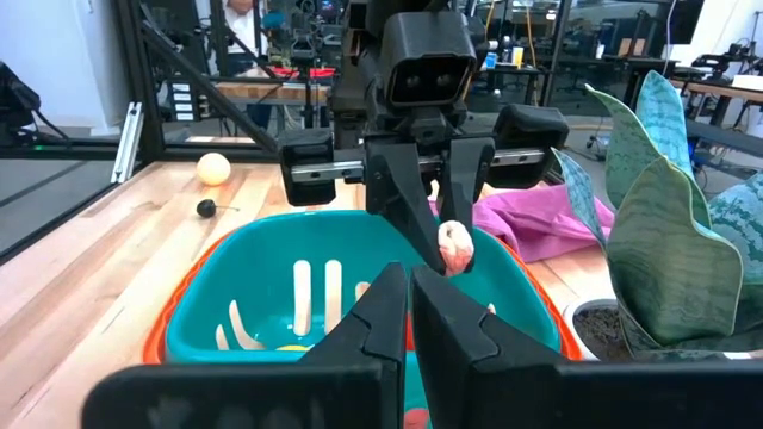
the ball @ (212, 166), width
Reply in plain English.
Close to 5.0 cm.

Distance of the ball @ (212, 166) from the lens? Reply in plain English.
It's about 61.7 cm away.

